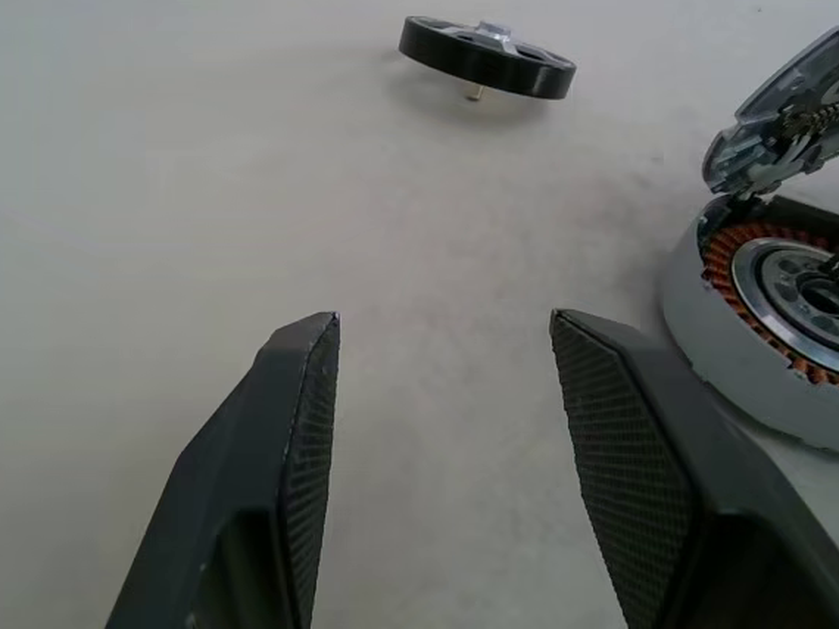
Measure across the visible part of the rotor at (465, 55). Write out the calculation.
Real span: about 7.7 cm
Edge pixels: (401, 34), (567, 90)
Span in the image = sqrt((567 - 401)^2 + (90 - 34)^2) = 175 px
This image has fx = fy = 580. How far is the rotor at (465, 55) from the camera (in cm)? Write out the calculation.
Depth = focal length * real span / span in the image = 580 * 7.7 / 175 = 25.5 cm
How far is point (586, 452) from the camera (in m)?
0.087
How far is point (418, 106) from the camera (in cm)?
26.7
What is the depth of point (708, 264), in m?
0.183
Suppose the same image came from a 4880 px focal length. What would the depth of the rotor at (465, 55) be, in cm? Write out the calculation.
Depth = focal length * real span / span in the image = 4880 * 7.7 / 175 = 214.7 cm
